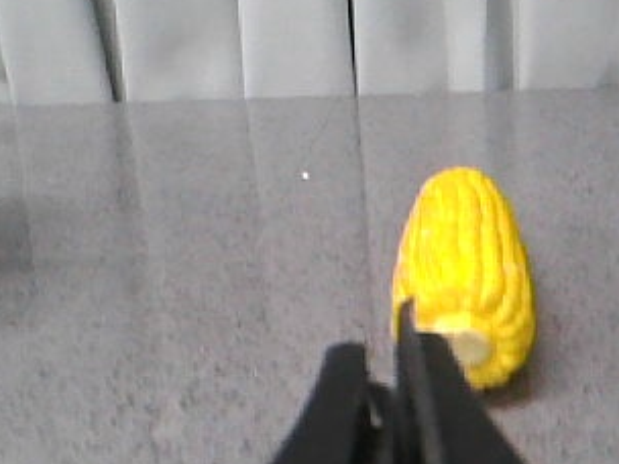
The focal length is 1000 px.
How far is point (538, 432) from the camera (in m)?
0.333
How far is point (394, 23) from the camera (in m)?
0.782
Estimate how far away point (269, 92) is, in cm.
80.8
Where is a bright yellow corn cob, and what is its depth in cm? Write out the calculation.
Pixel: (465, 275)
Edges: (394, 277), (528, 277)
Span in pixels = 528 − 394 = 134 px
Actual span ≈ 4.9 cm
Depth = focal length × actual span / span in pixels = 1000 × 4.9 / 134 = 36.6 cm
